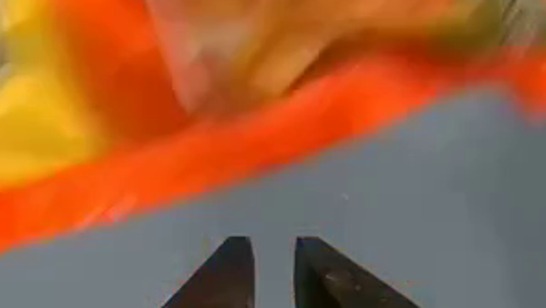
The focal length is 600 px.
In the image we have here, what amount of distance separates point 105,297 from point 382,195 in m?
0.125

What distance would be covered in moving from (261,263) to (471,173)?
0.099 m

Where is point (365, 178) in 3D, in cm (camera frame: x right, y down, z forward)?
(4.0, 1.1, 26.5)

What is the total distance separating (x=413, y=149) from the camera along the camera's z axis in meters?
0.271

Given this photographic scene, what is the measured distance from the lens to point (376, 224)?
0.841 feet

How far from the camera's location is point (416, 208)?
0.849 feet

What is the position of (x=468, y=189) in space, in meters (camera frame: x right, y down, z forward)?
(0.083, 0.015, 0.262)

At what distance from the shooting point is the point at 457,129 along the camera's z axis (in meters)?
0.275

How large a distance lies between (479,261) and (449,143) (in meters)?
0.053

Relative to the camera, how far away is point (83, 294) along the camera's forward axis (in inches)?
9.65

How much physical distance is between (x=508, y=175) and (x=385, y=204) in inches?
2.15

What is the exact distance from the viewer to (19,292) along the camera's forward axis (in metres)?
0.246

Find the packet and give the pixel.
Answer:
(250,43)

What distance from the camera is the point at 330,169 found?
0.268 meters

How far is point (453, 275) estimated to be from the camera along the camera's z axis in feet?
0.808
